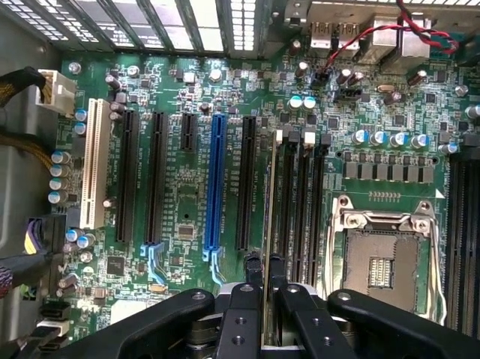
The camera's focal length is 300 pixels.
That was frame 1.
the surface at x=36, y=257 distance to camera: 146 mm
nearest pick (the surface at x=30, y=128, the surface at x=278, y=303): the surface at x=278, y=303
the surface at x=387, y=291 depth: 198 mm
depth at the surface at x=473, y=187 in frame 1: 197 mm
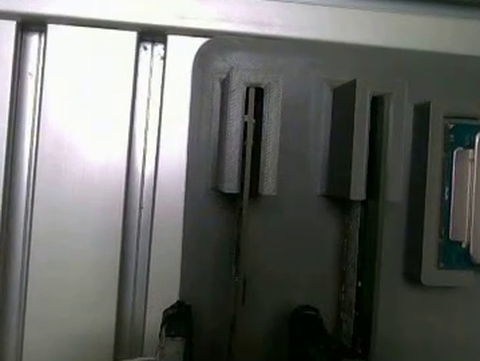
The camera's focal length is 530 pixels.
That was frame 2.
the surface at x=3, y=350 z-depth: 170 mm
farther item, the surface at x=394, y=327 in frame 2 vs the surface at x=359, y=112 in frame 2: the surface at x=394, y=327 in frame 2
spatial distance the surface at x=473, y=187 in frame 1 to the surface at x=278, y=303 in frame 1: 173 mm
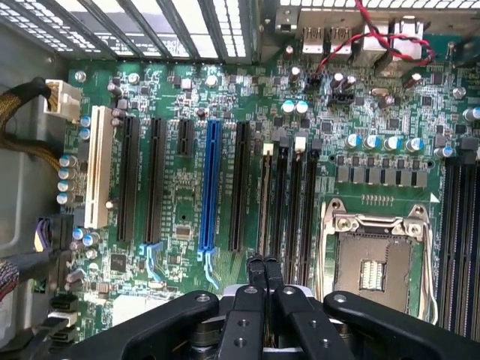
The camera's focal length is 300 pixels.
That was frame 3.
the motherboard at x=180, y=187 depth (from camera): 215 mm
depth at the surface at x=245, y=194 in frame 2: 146 mm
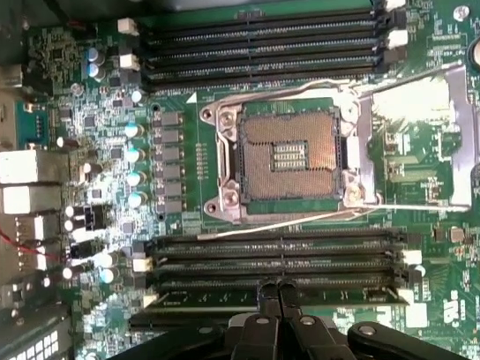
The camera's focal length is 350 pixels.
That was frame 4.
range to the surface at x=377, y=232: 191 mm
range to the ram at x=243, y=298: 195 mm
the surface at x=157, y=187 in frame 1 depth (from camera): 194 mm
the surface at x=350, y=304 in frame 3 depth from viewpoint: 99 mm
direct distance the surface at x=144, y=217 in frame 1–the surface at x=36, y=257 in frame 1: 64 mm
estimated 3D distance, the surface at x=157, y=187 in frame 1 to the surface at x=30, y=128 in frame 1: 94 mm
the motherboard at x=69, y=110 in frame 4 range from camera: 220 mm
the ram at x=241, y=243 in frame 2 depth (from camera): 156 mm
